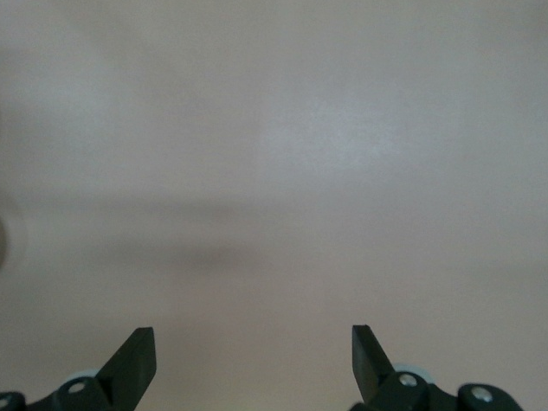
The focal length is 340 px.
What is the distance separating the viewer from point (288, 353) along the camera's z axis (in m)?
0.614

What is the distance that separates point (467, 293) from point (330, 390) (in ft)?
1.011

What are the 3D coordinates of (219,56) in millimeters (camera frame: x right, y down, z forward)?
(-89, -244, 548)

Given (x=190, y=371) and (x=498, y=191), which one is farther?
(x=190, y=371)

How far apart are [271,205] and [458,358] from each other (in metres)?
0.448

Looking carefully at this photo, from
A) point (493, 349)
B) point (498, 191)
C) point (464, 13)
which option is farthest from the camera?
point (493, 349)

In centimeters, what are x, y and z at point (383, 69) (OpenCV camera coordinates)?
(17.9, -22.3, 54.6)

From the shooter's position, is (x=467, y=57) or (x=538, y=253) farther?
(x=538, y=253)

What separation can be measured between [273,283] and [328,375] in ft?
0.682

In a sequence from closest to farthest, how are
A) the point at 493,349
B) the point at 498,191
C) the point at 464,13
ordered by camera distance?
1. the point at 464,13
2. the point at 498,191
3. the point at 493,349

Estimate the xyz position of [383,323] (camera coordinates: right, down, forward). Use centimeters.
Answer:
(20.0, 21.4, 60.3)

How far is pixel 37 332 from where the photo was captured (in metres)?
0.616

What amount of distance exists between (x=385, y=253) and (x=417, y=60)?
328mm

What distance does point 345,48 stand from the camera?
0.543 m

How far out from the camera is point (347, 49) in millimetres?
543

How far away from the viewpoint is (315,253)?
58.8cm

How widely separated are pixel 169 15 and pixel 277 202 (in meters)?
0.353

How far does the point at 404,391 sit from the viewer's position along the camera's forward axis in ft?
0.320

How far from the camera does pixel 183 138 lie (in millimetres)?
566

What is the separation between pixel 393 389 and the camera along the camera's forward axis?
0.099 meters

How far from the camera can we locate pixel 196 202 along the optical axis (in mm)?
580

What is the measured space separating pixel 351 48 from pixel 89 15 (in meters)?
0.429

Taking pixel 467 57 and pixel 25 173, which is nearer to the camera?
pixel 467 57
